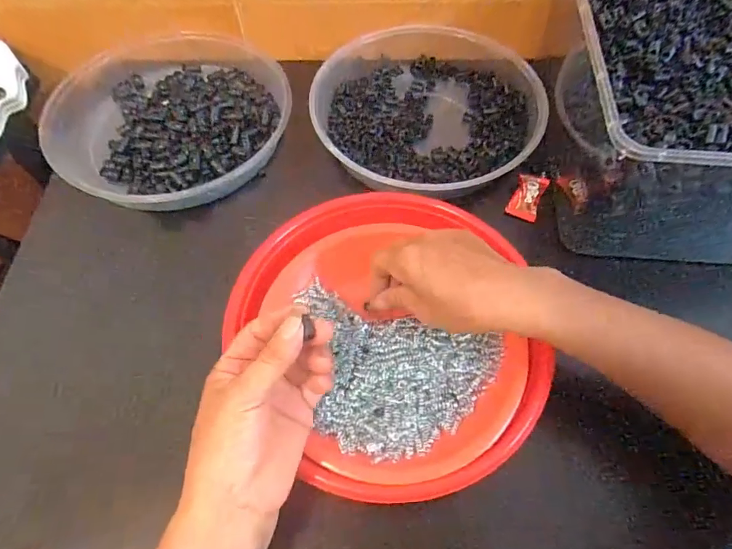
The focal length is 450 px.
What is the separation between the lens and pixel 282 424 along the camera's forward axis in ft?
0.882

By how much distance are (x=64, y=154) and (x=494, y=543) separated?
0.534 meters

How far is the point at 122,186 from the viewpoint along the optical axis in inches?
17.28

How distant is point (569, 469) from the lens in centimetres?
37.8

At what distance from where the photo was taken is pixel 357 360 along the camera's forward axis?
33.0 cm

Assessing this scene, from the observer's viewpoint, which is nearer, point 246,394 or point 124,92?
point 246,394

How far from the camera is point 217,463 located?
0.233m

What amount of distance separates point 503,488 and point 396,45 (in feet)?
1.571

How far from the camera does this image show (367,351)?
1.098 feet

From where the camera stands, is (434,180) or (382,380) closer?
(382,380)

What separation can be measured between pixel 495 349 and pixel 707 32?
1.211 ft

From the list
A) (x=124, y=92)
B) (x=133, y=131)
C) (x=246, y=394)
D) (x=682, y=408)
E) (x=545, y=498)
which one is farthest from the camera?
(x=124, y=92)

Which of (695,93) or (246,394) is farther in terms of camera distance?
(695,93)

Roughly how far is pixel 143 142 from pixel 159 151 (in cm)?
2.3

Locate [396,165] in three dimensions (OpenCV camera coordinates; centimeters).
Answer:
(2.9, -10.6, 43.6)

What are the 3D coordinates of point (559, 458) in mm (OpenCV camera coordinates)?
(166, 158, 385)

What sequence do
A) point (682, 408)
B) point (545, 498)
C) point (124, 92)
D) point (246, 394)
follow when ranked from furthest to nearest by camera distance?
point (124, 92)
point (545, 498)
point (682, 408)
point (246, 394)

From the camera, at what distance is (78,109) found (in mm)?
466

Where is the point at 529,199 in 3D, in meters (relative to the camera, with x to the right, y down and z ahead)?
(0.152, -0.069, 0.416)

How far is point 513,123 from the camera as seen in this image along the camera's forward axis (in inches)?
17.32

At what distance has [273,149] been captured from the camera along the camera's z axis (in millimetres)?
458

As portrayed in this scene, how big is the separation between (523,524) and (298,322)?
29.2cm

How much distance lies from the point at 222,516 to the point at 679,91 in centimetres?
47.9
